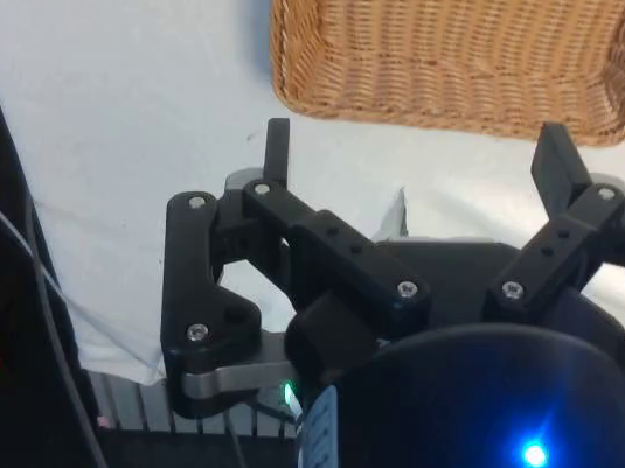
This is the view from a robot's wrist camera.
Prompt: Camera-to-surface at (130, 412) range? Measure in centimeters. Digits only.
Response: 105.0

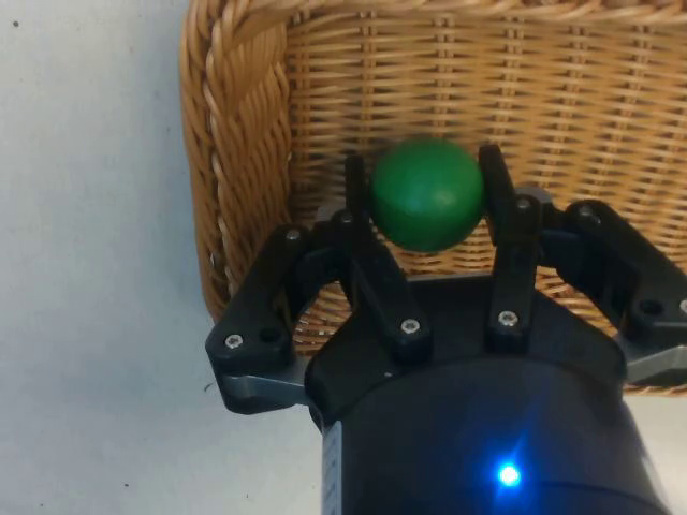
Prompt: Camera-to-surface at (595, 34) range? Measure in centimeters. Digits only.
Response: 24.9

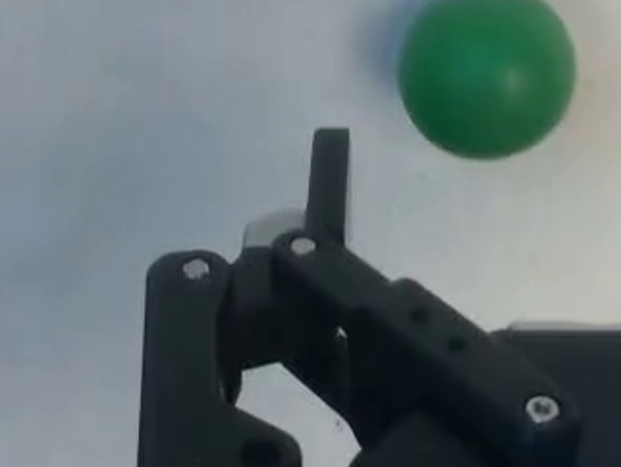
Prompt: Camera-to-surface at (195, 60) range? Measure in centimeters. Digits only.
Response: 33.1

